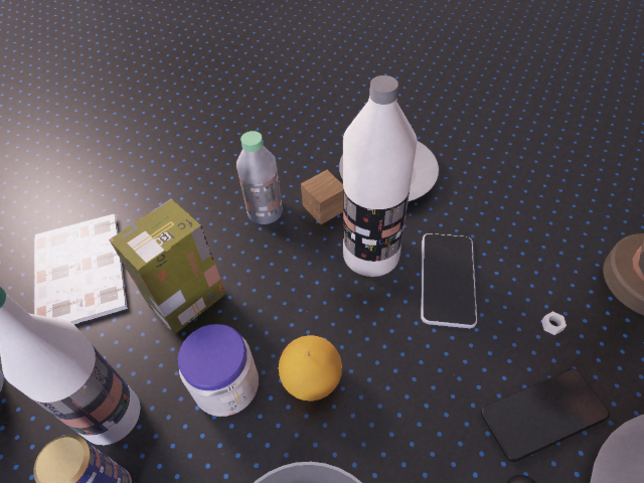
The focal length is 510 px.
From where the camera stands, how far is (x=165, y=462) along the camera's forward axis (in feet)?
2.024

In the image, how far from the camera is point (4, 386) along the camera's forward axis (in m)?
0.682

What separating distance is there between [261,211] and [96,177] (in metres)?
0.334

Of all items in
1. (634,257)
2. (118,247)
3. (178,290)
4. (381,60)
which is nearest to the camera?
(118,247)

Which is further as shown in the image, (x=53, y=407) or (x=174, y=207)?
(x=174, y=207)

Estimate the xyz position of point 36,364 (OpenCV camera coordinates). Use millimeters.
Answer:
(-265, 115, 473)

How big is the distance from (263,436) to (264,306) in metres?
0.185

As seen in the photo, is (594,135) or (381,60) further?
(381,60)

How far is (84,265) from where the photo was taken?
2.583 feet

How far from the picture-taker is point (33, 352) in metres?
0.468

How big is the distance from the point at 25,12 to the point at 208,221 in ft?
2.932

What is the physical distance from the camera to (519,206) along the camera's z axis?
842 mm

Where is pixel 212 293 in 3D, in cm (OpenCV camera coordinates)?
(-15.7, 7.5, 73.1)

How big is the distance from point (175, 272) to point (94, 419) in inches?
7.46

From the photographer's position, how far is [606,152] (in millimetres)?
912

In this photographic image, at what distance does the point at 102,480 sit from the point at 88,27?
3.579 feet

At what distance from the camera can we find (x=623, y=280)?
2.331 ft

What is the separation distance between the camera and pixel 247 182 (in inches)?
30.08

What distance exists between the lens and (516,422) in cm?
62.4

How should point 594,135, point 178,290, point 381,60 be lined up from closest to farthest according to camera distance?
point 178,290 < point 594,135 < point 381,60

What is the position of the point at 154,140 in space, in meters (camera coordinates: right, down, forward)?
(-0.320, -0.193, 0.973)

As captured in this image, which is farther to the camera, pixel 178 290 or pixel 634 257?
pixel 634 257

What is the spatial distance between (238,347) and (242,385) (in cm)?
4.6
